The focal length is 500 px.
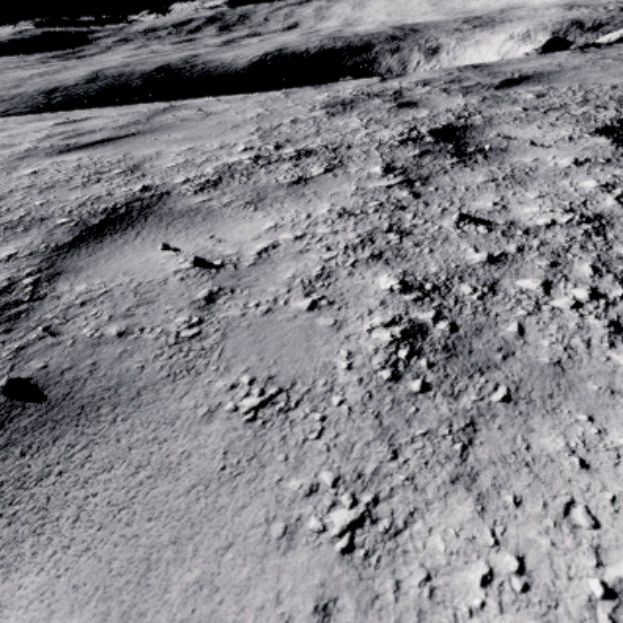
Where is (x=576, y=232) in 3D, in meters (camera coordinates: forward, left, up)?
(1.79, -0.95, 0.29)

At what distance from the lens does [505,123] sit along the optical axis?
3.35 meters

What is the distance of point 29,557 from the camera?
0.94 meters

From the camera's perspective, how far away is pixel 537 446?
3.32 ft

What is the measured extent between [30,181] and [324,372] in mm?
3096

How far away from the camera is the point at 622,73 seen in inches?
183

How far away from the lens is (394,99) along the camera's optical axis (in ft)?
15.5

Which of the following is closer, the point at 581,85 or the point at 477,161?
the point at 477,161

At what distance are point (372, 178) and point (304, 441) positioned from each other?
1830 millimetres

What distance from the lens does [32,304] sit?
1776 mm

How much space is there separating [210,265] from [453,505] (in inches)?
49.7

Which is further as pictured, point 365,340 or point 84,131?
point 84,131

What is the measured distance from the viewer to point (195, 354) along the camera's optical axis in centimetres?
140

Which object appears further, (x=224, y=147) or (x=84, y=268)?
(x=224, y=147)

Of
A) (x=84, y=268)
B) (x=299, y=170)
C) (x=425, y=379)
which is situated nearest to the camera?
(x=425, y=379)

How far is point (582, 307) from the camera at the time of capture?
1385 mm

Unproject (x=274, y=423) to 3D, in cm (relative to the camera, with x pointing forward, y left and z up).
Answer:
(114, 8, -24)

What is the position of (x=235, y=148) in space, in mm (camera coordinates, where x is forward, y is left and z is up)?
(3603, 566, 1218)

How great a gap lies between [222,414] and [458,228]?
3.95ft

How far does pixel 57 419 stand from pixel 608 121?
344 centimetres

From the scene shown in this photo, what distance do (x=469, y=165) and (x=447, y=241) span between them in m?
0.98

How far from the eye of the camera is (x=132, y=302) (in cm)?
170

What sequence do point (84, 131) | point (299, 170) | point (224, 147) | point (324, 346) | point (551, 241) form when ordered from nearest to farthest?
point (324, 346), point (551, 241), point (299, 170), point (224, 147), point (84, 131)
